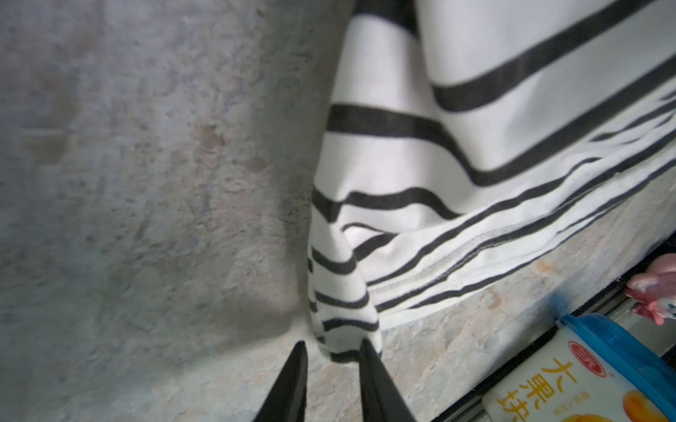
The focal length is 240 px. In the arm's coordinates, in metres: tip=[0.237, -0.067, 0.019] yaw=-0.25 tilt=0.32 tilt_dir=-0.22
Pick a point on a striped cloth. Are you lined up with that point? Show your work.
Striped cloth: pixel (501, 125)
Going straight down, the gripper lands at: (328, 342)
Gap right in the image ≈ 0.031 m
Gap up in the image ≈ 0.081 m
Image right, in the arm's axes = (cos(yaw), sin(yaw)) = (cos(-0.25), sin(-0.25)) = (0.969, -0.247)
Image up, in the arm's axes = (-sin(yaw), cos(yaw)) = (0.247, 0.969)
Move = gap right × image right + gap up × image up = 0.031 × (0.969, -0.247) + 0.081 × (0.247, 0.969) = (0.050, 0.071) m
Target = tip + move = (0.237, -0.067) + (0.050, 0.071) = (0.287, 0.004) m
Distance to move = √(0.050² + 0.071²) = 0.087 m
Lined up (within 0.02 m)? 0.087 ≥ 0.02, so no
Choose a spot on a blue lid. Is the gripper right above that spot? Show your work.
Blue lid: pixel (590, 330)
Going straight down, the gripper lands at: (328, 342)
Gap right in the image ≈ 0.202 m
Gap up in the image ≈ -0.063 m, ignoring height (the point only appears above the landing spot because of the viewpoint)
Image right, in the arm's axes = (cos(yaw), sin(yaw)) = (cos(-0.25), sin(-0.25)) = (0.969, -0.247)
Image up, in the arm's axes = (-sin(yaw), cos(yaw)) = (0.247, 0.969)
Move = gap right × image right + gap up × image up = 0.202 × (0.969, -0.247) + (-0.063) × (0.247, 0.969) = (0.180, -0.111) m
Target = tip + move = (0.237, -0.067) + (0.180, -0.111) = (0.417, -0.178) m
Distance to move = √(0.180² + (-0.111)²) = 0.211 m
Lined up (within 0.02 m)? 0.211 ≥ 0.02, so no
